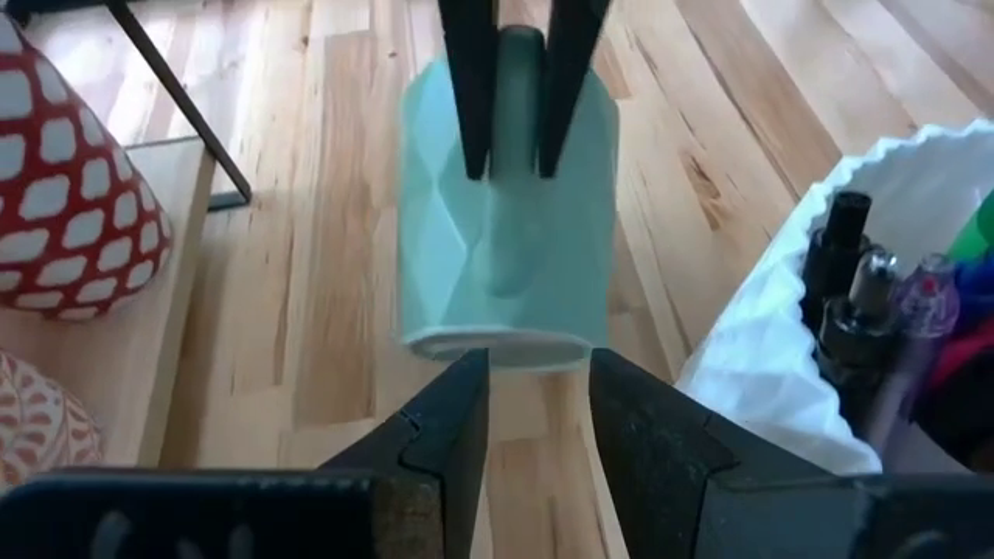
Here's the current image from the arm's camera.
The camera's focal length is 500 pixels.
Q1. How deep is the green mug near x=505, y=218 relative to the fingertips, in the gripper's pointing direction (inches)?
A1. 1.4 inches

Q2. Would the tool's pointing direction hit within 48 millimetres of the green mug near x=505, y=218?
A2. yes

